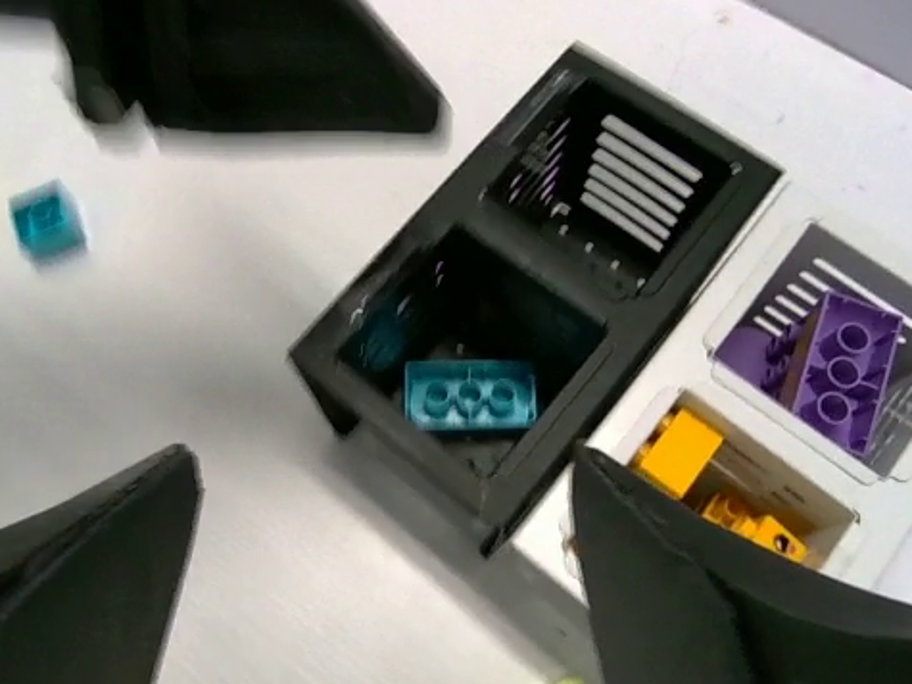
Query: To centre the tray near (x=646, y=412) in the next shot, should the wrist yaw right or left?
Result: right
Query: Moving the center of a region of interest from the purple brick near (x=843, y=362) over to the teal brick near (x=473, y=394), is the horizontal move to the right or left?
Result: left
